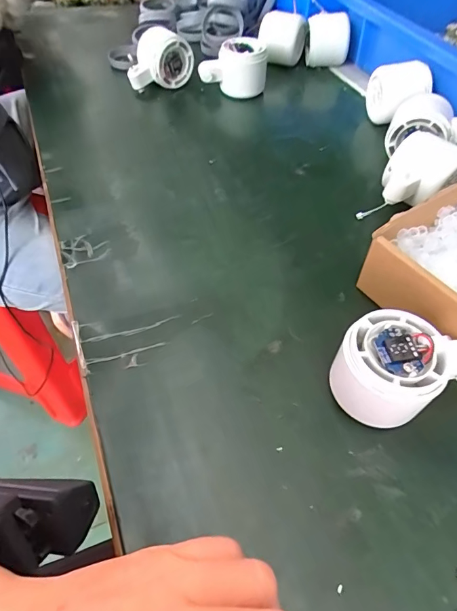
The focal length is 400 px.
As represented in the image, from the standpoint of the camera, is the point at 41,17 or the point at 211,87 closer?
the point at 211,87

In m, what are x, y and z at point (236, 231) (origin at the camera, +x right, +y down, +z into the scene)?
(0.007, -0.066, 0.355)

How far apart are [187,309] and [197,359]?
0.04m

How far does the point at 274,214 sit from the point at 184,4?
20.21 inches

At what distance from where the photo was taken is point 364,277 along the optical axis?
306mm

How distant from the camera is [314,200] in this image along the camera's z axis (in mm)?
385

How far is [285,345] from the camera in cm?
28.4

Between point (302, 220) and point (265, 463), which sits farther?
point (302, 220)

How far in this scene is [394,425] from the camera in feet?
0.80

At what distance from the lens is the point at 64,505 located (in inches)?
7.64

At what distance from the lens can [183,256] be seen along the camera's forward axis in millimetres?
332

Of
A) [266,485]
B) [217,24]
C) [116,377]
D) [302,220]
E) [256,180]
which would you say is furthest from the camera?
[217,24]

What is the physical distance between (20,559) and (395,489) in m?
0.20

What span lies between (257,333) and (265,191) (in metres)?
0.18

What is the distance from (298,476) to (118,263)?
0.21 m

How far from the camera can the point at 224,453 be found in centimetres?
23.5

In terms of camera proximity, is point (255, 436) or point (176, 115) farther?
point (176, 115)

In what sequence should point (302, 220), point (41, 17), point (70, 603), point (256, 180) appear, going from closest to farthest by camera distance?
1. point (70, 603)
2. point (302, 220)
3. point (256, 180)
4. point (41, 17)

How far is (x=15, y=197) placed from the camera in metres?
0.64

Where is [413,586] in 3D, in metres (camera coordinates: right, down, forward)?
(0.093, 0.141, 0.199)

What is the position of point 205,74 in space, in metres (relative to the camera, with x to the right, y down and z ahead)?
(-0.029, -0.291, 0.508)

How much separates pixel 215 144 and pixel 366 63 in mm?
270

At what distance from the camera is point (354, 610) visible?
191 mm
